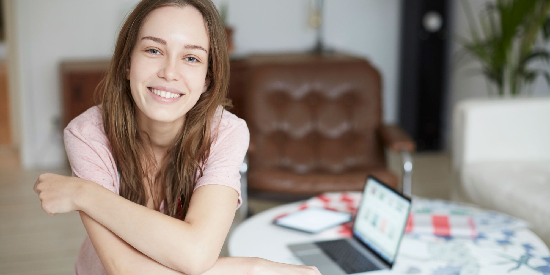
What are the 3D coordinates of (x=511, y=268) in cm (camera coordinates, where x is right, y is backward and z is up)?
(56, -118, -31)

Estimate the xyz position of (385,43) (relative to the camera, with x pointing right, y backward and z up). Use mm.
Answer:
(918, -4094, 775)

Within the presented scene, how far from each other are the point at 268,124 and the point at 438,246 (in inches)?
56.7

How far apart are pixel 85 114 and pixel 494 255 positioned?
1.05 meters

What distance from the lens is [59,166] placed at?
371 cm

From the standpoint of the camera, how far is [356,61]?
2.79 m

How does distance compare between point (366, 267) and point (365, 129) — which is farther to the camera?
point (365, 129)

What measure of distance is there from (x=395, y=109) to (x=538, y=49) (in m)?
1.28

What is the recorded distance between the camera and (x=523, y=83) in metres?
3.20

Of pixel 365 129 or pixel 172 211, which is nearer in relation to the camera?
pixel 172 211

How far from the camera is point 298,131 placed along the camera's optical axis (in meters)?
2.67

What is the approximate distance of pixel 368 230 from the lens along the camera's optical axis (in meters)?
1.32

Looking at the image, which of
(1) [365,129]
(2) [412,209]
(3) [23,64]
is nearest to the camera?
(2) [412,209]

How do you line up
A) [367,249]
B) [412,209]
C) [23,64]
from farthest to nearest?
[23,64] → [412,209] → [367,249]

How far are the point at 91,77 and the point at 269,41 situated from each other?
53.9 inches

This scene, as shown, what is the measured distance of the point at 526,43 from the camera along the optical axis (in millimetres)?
2896

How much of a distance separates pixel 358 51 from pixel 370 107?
4.91 ft

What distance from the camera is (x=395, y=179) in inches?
90.0

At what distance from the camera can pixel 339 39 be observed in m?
4.00

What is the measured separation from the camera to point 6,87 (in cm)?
564

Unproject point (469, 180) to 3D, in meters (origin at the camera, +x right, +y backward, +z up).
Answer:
(0.92, -2.33, -0.20)

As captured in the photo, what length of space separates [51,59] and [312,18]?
1976mm
